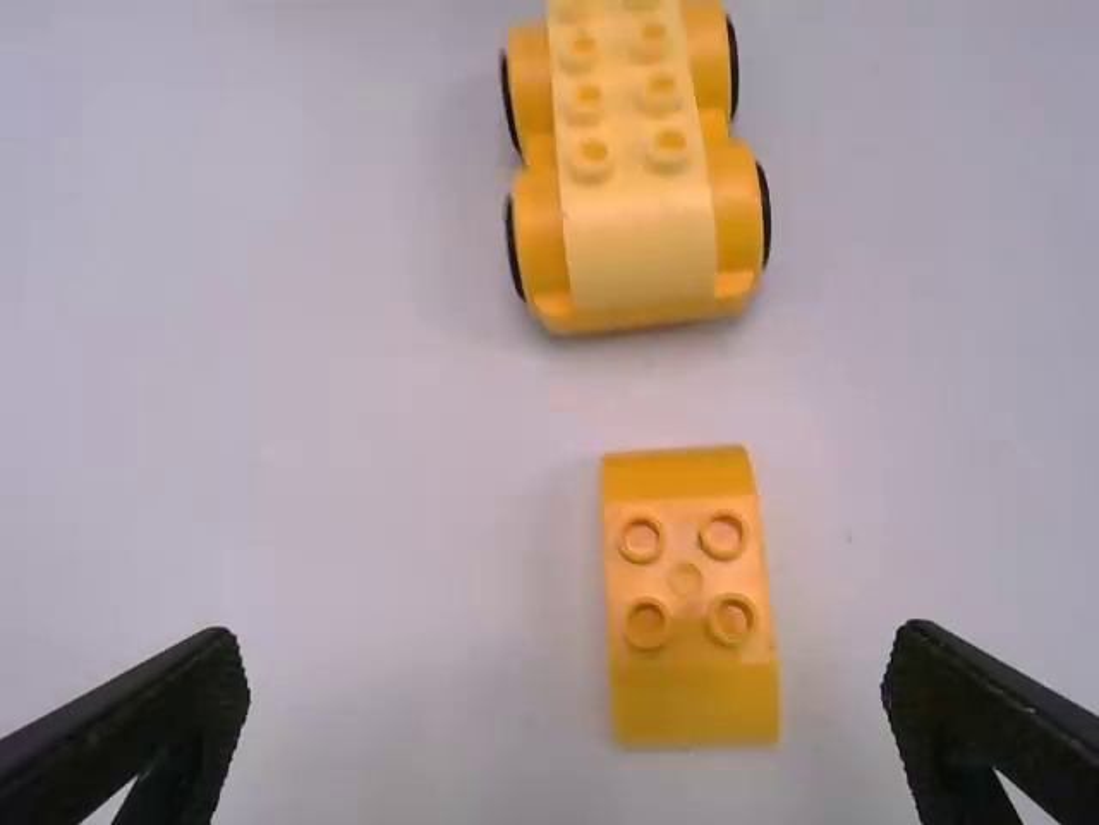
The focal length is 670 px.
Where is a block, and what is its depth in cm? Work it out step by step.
Location: (691, 679)
Edge pixels: (680, 450), (699, 747)
Size in pixels = √((699 - 680)² + (747 - 450)²) = 298 px
Actual size ≈ 5.8 cm
Depth = focal length × actual size / size in pixels = 670 × 5.8 / 298 = 13.0 cm
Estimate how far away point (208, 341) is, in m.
0.189
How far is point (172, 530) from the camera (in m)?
0.171
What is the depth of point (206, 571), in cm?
16.6
